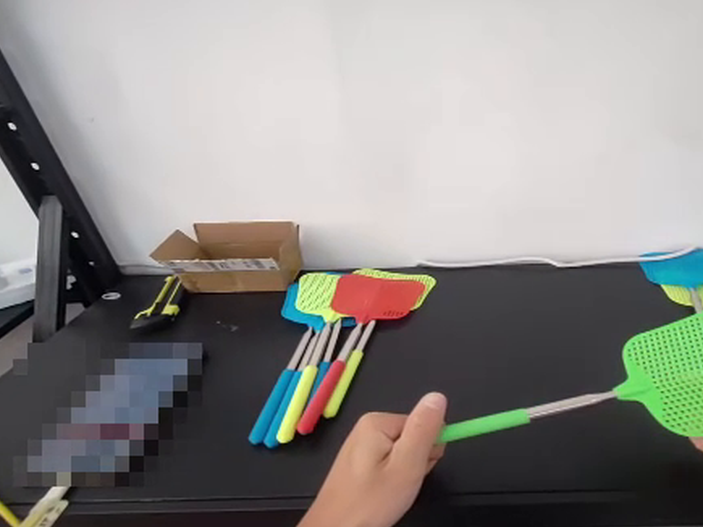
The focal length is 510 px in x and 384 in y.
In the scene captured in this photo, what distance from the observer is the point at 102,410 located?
0.538 meters

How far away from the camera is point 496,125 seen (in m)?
0.568

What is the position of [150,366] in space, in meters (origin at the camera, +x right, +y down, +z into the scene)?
(-0.183, 0.127, 0.534)

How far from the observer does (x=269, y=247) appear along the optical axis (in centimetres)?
69.6

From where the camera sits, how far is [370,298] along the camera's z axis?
0.599 m

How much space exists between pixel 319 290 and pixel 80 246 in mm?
339

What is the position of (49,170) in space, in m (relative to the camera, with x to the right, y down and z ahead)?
(-0.343, -0.145, 0.666)

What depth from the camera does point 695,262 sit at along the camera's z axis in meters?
0.582

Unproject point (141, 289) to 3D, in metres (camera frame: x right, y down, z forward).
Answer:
(-0.275, 0.045, 0.761)

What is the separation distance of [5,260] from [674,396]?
809 millimetres

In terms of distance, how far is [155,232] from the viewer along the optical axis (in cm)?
73.5

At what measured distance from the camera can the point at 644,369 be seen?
32.5 cm

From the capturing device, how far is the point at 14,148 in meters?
0.648

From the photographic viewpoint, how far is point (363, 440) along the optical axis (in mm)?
334
